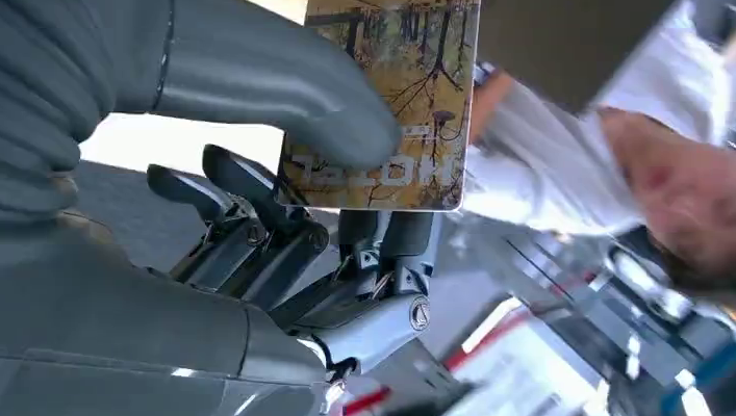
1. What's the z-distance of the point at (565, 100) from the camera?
Roughly 13.1 in.
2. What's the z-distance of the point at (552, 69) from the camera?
Roughly 13.6 in.
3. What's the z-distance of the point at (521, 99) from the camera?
Roughly 26.1 in.
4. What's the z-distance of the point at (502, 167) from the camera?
Roughly 25.7 in.
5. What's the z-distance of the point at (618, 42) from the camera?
Roughly 12.4 in.
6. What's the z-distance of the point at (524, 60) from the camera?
Roughly 14.4 in.
